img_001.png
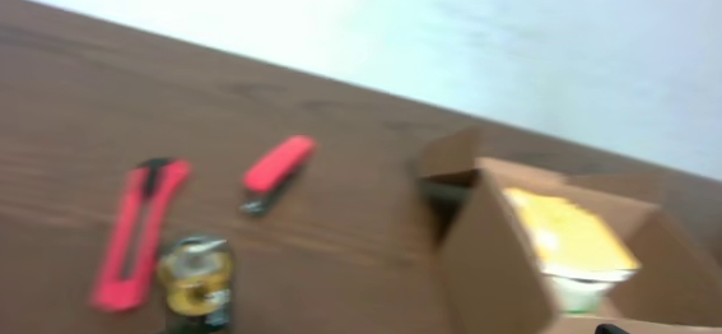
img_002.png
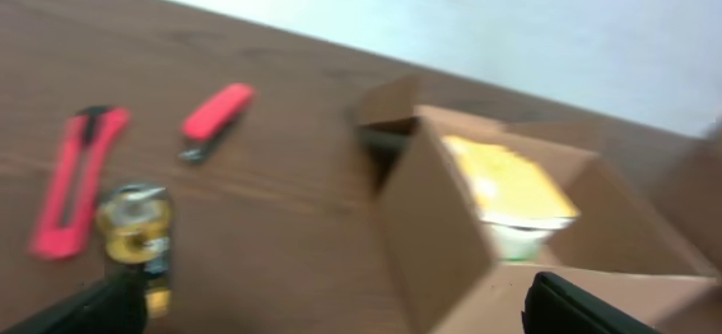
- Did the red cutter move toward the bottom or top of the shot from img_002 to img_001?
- bottom
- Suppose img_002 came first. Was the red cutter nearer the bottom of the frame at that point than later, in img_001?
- no
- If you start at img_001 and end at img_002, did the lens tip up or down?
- down
